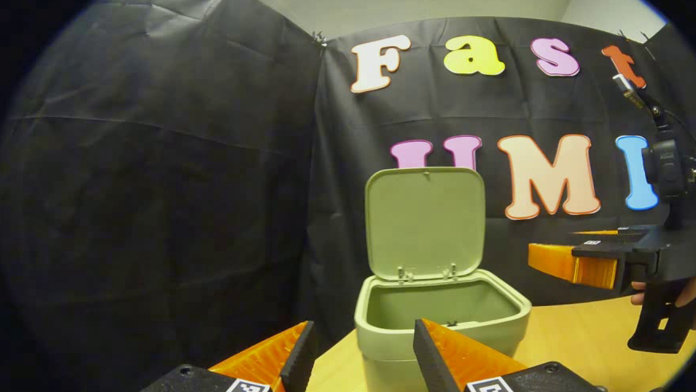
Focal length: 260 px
(1) From the camera's point of view, is the lid @ (424, 222) or the garbage bin @ (396, 378) farther away?
Solution: lid
(2) What's the distance from my viewpoint to the spot at (464, 361) in cm? Number only.
Solution: 8.0
(3) Report the depth value at the spot at (373, 362). [cm] Number only.
Solution: 23.1
(4) farther from camera: the spot at (335, 307) than the spot at (176, 294)? Yes or no?
Solution: yes
(5) Give me the depth of the spot at (279, 388). [cm] Number only.
Solution: 6.6
